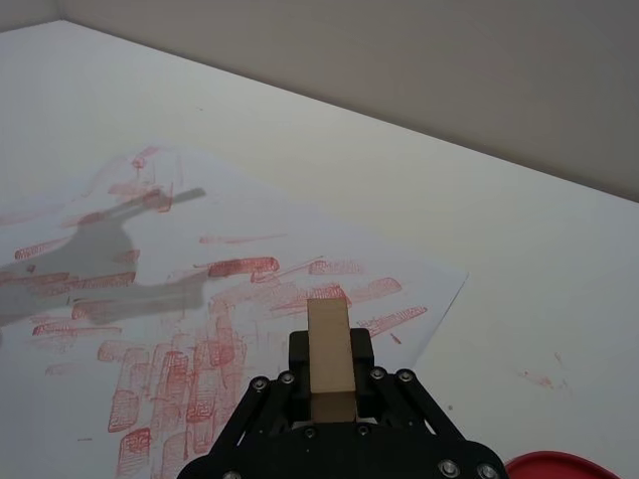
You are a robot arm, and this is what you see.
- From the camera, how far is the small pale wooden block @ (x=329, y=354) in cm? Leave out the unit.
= 15.1
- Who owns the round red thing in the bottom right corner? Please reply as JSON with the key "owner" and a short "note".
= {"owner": null, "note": "The photo doesn't show who it belongs to."}
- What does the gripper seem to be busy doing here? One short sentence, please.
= It seems to be making red marks on paper with a wooden block, perhaps by stamping.
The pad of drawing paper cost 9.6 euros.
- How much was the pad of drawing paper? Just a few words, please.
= 9.6 euros
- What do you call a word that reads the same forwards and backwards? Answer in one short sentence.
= It is called a palindrome.
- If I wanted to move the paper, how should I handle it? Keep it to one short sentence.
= Lift it gently by a clean corner, in case some of the marks are still wet.
